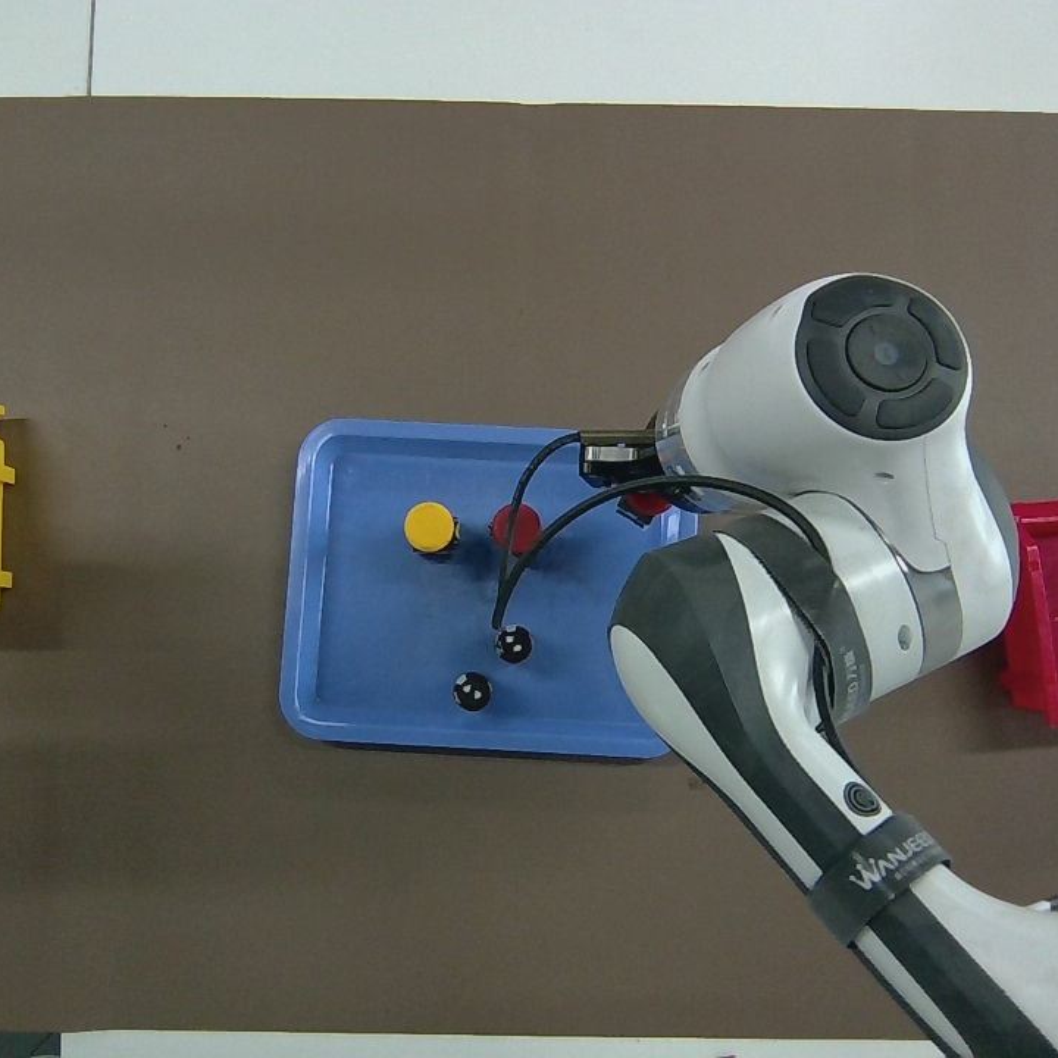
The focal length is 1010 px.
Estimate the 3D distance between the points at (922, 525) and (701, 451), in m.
0.122
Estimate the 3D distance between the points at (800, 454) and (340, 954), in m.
0.607
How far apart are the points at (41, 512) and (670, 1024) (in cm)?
67.1
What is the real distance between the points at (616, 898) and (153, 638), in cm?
44.0
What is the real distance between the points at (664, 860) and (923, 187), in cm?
62.4
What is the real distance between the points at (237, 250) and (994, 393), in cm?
67.4
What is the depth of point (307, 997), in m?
0.812
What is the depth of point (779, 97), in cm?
90.6
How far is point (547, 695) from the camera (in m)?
0.839
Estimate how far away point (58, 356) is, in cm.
87.4
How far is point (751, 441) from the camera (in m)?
0.438
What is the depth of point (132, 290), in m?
0.881
